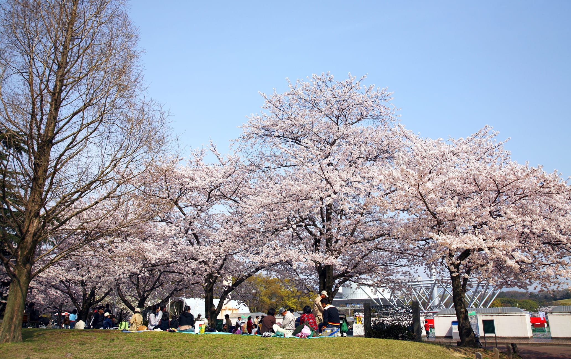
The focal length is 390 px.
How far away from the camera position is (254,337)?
12477mm

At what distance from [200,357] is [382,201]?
331 inches

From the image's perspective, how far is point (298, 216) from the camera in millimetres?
18438

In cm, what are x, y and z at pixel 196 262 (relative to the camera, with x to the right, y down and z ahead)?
(-444, 414, 1942)

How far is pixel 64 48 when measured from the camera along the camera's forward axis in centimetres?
1198

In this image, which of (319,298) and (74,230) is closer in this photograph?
(74,230)

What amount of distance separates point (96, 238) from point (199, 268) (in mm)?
9118

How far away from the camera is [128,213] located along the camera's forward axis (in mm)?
12094

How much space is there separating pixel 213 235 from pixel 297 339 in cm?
963

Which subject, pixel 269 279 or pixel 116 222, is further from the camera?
pixel 269 279

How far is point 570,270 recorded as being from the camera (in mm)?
12461

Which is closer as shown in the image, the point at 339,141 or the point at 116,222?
the point at 116,222

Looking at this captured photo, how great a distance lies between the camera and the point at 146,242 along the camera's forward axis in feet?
61.9

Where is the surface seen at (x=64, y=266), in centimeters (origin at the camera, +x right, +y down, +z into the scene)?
(-1350, 534, 2378)

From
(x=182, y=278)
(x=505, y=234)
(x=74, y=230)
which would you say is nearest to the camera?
(x=74, y=230)

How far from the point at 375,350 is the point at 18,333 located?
9.82m

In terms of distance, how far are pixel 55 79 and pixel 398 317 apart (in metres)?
15.4

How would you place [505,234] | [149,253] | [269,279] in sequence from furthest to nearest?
[269,279] → [149,253] → [505,234]

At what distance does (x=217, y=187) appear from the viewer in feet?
70.6

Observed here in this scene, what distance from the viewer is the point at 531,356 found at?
616 inches

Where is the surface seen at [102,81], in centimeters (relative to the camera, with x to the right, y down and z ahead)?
(-585, -314, 1241)

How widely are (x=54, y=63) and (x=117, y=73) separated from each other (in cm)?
177

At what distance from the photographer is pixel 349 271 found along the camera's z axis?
717 inches
